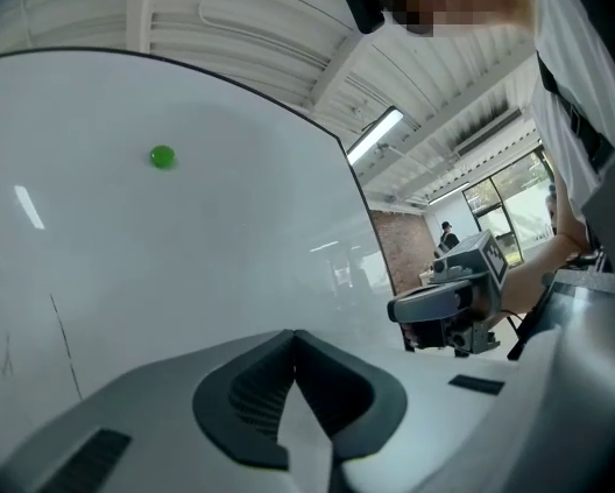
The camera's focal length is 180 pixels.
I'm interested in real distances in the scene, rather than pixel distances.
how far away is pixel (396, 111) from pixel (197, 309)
1959 mm
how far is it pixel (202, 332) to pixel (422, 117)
3102 mm
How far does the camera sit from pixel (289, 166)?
320 mm
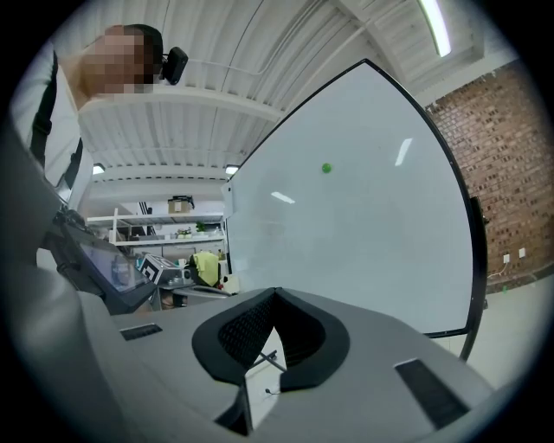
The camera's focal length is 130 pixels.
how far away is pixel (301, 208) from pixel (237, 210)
529 mm
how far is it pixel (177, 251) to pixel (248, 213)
3390 mm
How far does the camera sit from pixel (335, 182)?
374 mm
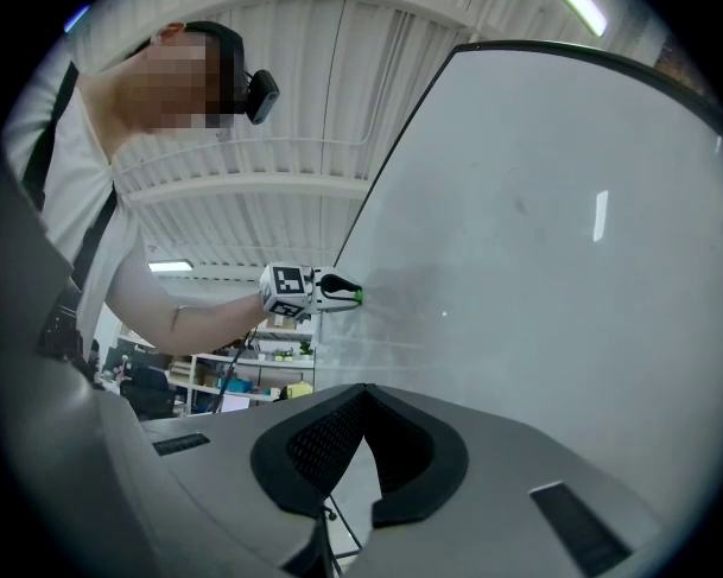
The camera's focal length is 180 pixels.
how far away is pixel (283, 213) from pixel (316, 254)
798 mm
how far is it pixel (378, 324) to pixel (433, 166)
264 mm
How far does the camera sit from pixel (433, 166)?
217 mm
